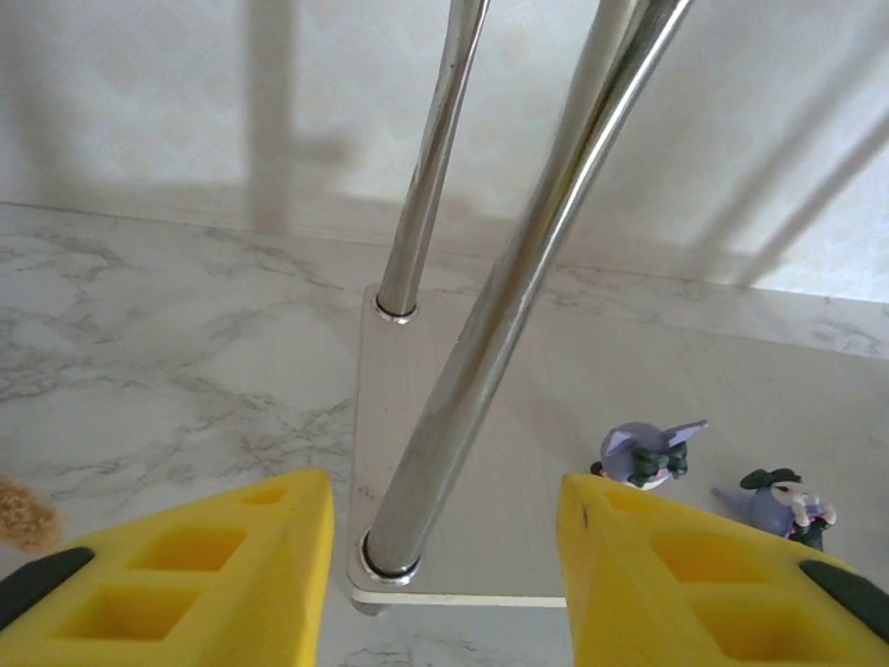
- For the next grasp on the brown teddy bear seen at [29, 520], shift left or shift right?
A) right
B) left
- B) left
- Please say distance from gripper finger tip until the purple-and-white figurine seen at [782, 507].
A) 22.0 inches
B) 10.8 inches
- B) 10.8 inches
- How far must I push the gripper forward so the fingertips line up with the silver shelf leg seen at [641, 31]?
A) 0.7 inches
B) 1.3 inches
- A) 0.7 inches
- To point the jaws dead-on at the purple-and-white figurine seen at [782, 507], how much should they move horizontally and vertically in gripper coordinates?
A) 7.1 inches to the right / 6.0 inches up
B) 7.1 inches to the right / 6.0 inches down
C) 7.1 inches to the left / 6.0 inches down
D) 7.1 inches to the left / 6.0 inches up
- B) 7.1 inches to the right / 6.0 inches down
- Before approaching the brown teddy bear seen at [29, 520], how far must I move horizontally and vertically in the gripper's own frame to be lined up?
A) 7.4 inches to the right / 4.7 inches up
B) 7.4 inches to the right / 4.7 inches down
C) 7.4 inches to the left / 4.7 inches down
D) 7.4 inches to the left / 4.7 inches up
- C) 7.4 inches to the left / 4.7 inches down
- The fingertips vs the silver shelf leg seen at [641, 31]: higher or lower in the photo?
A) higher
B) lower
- B) lower
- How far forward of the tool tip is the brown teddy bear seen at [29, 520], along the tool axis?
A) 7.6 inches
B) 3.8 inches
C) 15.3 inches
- B) 3.8 inches
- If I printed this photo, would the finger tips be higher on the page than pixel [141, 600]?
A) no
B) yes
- B) yes
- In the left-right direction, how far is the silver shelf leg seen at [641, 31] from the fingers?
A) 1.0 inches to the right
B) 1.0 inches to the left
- A) 1.0 inches to the right
